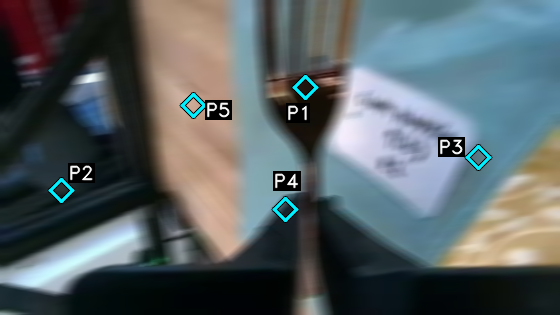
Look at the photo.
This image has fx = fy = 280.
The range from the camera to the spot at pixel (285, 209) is 9.0cm.
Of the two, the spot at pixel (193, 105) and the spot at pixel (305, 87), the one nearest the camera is the spot at pixel (305, 87).
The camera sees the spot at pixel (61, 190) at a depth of 124.0cm.
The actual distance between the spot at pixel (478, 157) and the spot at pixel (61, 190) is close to 155.2cm.
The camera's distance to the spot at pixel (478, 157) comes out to 8.8cm.
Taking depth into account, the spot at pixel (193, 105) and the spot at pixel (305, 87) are 17.4cm apart.
